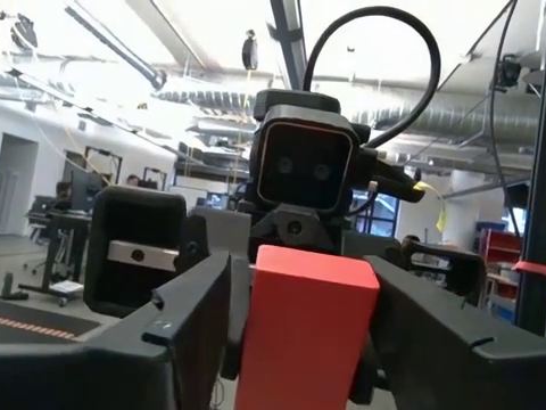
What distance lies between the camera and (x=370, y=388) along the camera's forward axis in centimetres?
10.3

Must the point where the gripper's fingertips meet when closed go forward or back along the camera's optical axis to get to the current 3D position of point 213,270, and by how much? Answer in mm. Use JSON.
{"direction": "back", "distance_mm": 22}

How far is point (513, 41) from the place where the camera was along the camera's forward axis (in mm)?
3199

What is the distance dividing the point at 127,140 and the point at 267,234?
5409 mm

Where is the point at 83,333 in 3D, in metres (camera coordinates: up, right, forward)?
(-1.084, -1.603, 3.064)

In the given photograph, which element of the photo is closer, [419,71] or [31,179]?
[419,71]

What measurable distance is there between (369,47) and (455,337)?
13.126ft

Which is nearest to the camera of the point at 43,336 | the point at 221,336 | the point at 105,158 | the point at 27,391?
the point at 27,391

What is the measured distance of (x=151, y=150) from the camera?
5.171 meters

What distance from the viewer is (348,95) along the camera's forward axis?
161.13 inches

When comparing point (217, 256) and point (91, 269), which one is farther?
point (91, 269)

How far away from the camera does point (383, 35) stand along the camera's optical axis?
3450mm

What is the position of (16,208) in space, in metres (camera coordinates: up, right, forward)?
(-0.060, -3.799, 5.354)

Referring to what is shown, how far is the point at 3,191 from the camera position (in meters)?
5.272

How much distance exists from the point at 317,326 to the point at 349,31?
12.529 feet

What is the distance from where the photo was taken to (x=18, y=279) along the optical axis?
156.75 inches

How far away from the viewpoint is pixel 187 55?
4.084 meters

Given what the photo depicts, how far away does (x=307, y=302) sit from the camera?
8.8 cm

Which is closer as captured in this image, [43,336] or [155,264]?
[155,264]

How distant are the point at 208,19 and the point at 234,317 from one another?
387.8cm

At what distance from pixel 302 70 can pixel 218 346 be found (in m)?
2.607

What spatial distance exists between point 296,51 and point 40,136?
15.807ft

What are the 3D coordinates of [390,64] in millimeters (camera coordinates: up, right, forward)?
(1456, 1220, 3834)

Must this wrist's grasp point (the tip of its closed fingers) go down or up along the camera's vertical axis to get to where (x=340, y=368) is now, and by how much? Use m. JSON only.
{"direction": "down", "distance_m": 0.022}

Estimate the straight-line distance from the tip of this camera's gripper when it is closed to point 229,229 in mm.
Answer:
56

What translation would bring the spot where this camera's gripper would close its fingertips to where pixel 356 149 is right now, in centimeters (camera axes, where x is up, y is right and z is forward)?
(4.8, 3.4, 7.9)

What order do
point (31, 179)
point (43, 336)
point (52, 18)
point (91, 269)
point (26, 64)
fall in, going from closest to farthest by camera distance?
point (91, 269) → point (43, 336) → point (52, 18) → point (26, 64) → point (31, 179)
